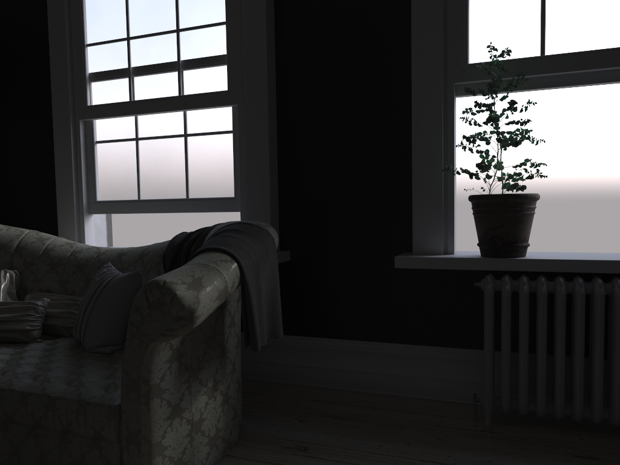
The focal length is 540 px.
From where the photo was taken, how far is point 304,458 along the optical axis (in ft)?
8.46

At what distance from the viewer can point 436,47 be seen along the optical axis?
10.1ft

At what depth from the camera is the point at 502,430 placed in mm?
2856

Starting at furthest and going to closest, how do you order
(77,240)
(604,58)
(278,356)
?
(77,240) → (278,356) → (604,58)

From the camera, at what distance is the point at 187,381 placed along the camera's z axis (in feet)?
7.49

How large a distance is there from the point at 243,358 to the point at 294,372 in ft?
1.33

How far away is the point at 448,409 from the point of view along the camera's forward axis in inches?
125

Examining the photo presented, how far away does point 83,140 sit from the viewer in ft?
13.6

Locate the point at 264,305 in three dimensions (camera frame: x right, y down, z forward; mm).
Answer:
(-216, 294, 2535)

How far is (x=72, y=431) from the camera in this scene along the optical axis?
2.25 meters

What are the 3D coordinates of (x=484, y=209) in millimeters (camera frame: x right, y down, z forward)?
(938, -180, 2893)

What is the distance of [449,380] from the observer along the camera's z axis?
329cm

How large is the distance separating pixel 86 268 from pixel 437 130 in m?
2.35

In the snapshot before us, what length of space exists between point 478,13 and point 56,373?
2917 millimetres

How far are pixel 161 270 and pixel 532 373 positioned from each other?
2.25 m

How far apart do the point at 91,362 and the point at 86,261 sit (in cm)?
103

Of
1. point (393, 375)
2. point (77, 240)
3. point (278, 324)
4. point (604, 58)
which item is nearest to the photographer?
point (278, 324)

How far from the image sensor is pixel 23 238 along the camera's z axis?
3.68 meters

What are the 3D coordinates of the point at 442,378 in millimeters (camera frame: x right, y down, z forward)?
(816, 832, 3311)

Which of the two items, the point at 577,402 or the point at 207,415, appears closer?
the point at 207,415

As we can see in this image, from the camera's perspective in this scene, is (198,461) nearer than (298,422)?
Yes

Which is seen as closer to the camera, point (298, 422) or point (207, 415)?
point (207, 415)

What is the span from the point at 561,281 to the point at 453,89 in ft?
4.01
